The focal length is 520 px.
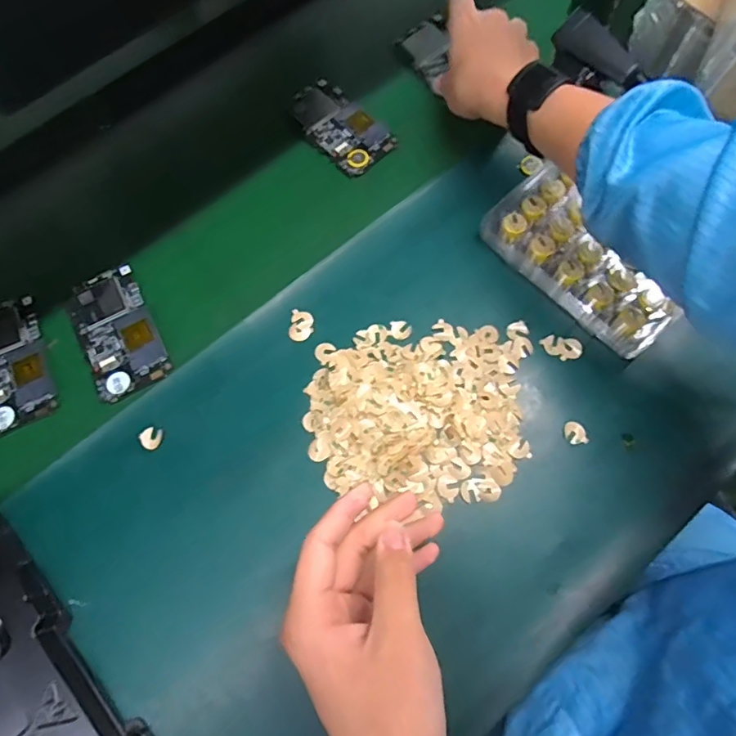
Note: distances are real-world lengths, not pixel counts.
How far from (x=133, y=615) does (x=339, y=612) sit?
20.0 centimetres

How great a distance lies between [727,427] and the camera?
419 mm

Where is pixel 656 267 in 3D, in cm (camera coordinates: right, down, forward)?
(18.4, -6.4, 33.2)

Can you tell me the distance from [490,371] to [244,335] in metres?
0.21

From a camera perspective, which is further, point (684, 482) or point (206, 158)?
point (206, 158)

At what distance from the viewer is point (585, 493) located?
401mm

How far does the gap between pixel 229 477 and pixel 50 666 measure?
173mm

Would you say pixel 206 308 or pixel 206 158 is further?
pixel 206 158

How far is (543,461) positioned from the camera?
1.348 ft

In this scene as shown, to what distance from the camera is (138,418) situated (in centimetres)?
43.6

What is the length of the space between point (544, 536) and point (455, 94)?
1.213 ft

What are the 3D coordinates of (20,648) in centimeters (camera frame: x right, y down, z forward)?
(-24.7, 20.0, 37.0)

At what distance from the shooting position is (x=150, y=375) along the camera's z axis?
0.46 meters

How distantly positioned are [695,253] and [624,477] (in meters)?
0.19

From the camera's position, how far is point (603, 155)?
33.3cm

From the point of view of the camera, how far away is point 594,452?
41.3cm

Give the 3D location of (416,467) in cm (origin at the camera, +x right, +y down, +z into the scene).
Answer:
(3.8, 7.8, 40.6)

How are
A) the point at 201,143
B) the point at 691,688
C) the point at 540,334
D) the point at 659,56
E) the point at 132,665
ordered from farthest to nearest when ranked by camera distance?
the point at 201,143 > the point at 659,56 > the point at 540,334 > the point at 132,665 > the point at 691,688

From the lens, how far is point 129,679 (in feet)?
1.23

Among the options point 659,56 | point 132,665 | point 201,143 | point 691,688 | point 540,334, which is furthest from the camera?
point 201,143

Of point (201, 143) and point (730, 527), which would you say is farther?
point (201, 143)

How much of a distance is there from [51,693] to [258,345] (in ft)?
0.94

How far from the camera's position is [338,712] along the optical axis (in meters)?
0.25
